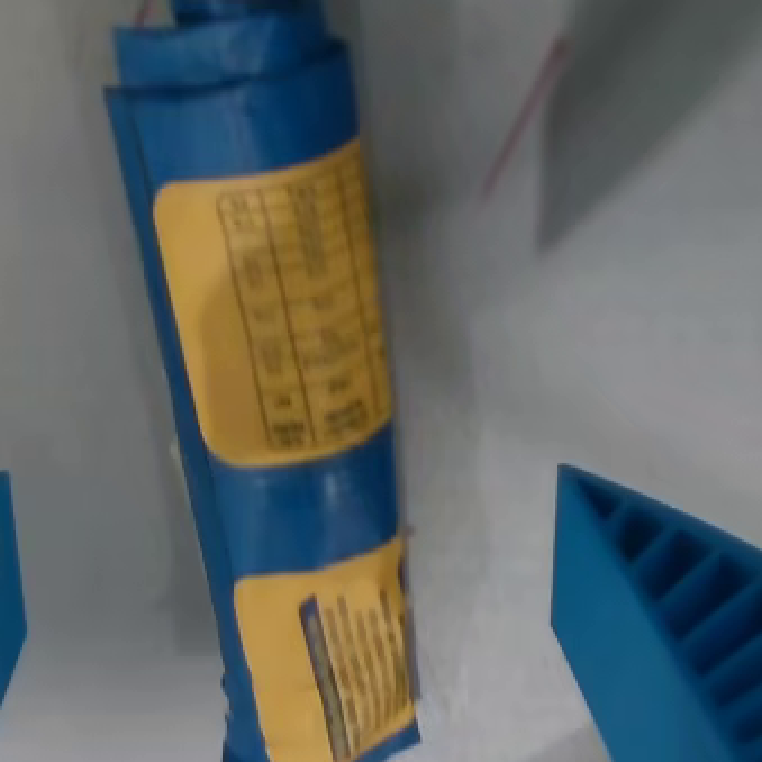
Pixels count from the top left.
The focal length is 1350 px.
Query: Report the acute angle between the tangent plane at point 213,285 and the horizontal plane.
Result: About 18°.
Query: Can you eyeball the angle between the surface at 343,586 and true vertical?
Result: About 79°.
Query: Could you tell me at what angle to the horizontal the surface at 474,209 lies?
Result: About 0°.
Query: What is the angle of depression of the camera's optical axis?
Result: About 68°.
